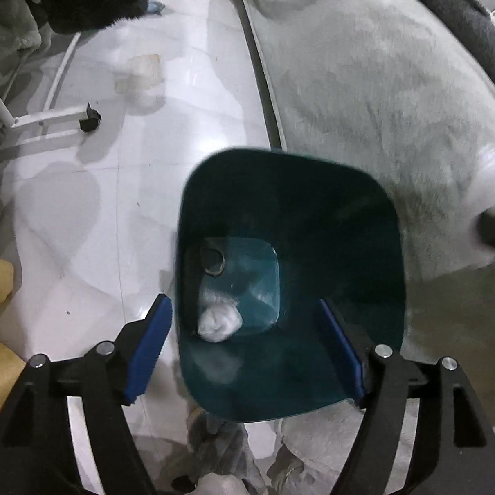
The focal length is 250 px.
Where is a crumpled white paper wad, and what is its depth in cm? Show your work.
Pixel: (218, 323)
Edge pixels: (200, 336), (237, 308)
Span in pixels = √((237 − 200)² + (336 − 308)²) = 46 px
Actual span ≈ 7.9 cm
Depth = focal length × actual span ÷ span in pixels = 250 × 7.9 ÷ 46 = 42.9 cm
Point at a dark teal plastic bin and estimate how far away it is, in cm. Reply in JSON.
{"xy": [376, 225], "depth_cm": 25.6}
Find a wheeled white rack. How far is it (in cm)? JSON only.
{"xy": [52, 119], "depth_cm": 36.4}
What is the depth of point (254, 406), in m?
0.172
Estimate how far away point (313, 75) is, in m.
0.333
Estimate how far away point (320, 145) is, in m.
0.338
